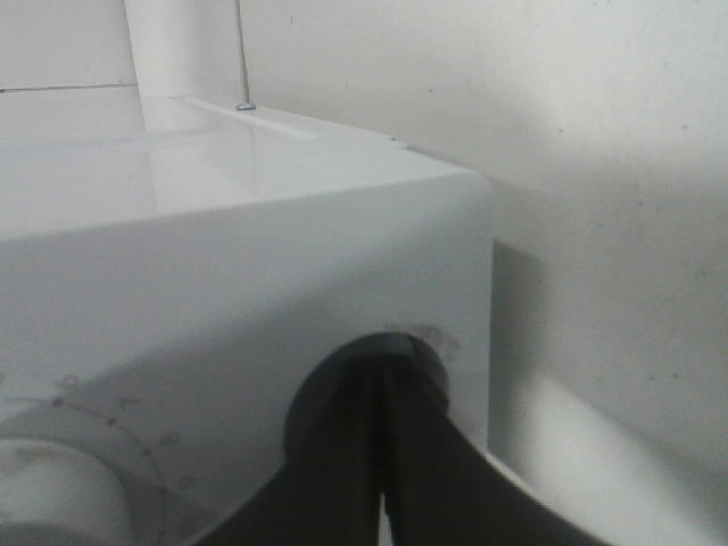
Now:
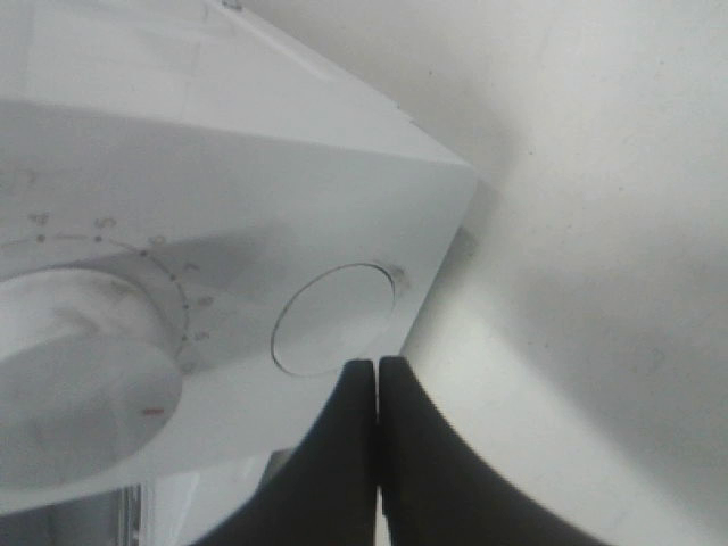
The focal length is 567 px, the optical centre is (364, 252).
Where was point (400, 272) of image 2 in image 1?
[435, 331]
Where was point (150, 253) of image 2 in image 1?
[66, 399]
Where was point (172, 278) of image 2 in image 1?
[110, 422]
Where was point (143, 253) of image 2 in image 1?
[57, 401]
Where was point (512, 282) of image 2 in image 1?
[598, 301]
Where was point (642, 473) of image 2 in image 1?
out of view
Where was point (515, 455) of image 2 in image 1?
out of view
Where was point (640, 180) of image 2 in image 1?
[709, 101]
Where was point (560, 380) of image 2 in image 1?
[709, 424]
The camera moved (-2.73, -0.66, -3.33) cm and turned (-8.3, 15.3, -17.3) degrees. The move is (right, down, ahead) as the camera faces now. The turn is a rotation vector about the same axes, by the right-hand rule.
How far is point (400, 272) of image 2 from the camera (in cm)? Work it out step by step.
In image 1: (435, 331)
Lens distortion: small
Without the rotation = (435, 331) rotated by (8.3, -15.3, 17.3) degrees = (270, 244)
Shift in x = 270 - 400 = -130 px
Pixels from centre = 270 - 364 = -94 px
Depth = (focal length × move right - pixels from centre × move ahead) / shift = (567 × (-2.73) - (-94) × (-3.33)) / (-130) = (-1547.91 - 313.02) / (-130) = -1860.93 / (-130) = 14.3 cm
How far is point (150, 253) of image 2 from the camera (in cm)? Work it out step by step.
In image 1: (66, 399)
Lens distortion: small
Without the rotation = (66, 399) rotated by (8.3, -15.3, 17.3) degrees = (-182, 198)
Shift in x = -182 - 150 = -332 px
Pixels from centre = -182 - 364 = -546 px
Depth = (focal length × move right - pixels from centre × move ahead) / shift = (567 × (-2.73) - (-546) × (-3.33)) / (-332) = (-1547.91 - 1818.18) / (-332) = -3366.09 / (-332) = 10.1 cm
